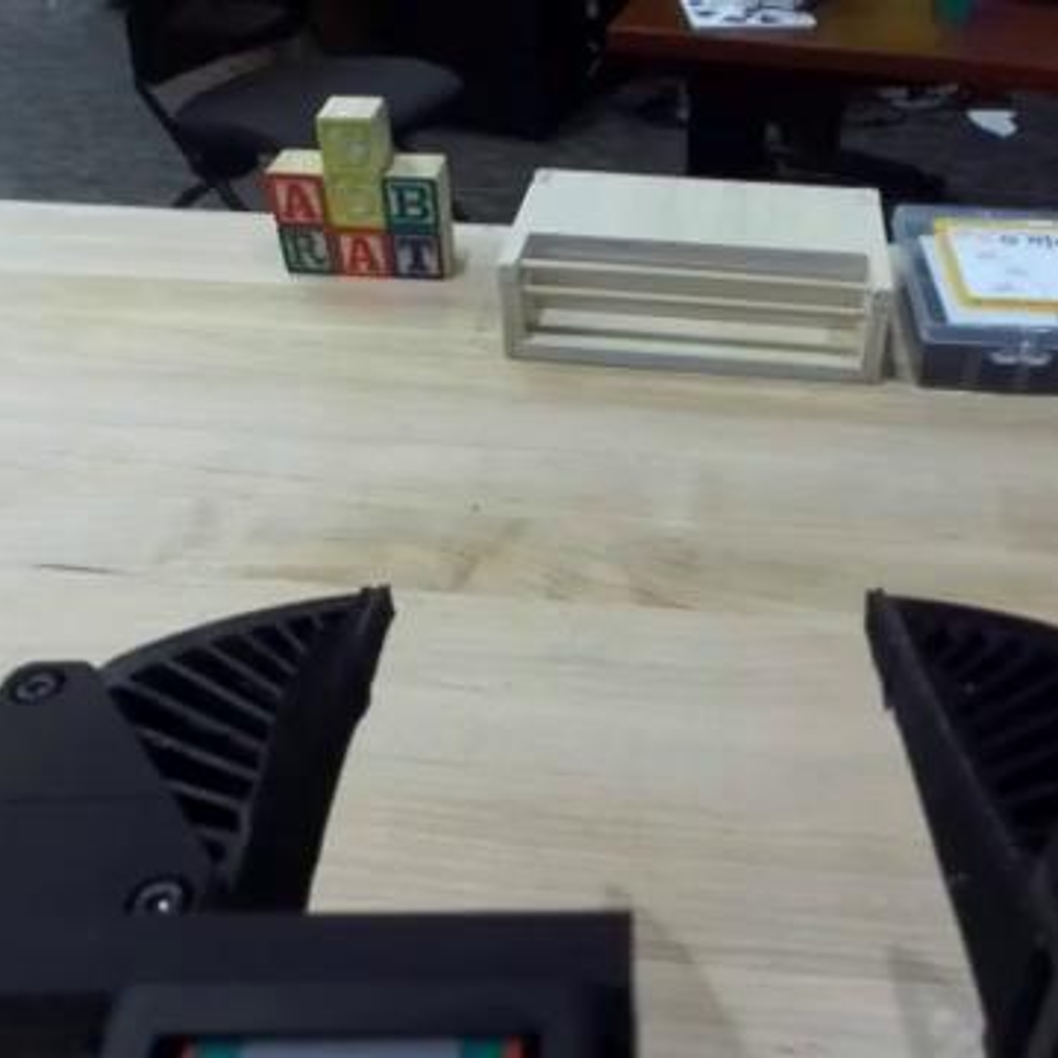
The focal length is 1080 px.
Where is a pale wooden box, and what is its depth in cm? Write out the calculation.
Position in the image: (674, 274)
Endpoints: (500, 263), (890, 287)
Apparent size = √((890 − 500)² + (287 − 263)²) = 391 px
Actual size ≈ 18.0 cm
Distance = focal length × actual size / apparent size = 1080 × 18.0 / 391 = 49.7 cm
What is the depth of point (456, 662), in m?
0.38
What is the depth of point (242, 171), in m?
2.02
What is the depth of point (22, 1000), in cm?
9.7
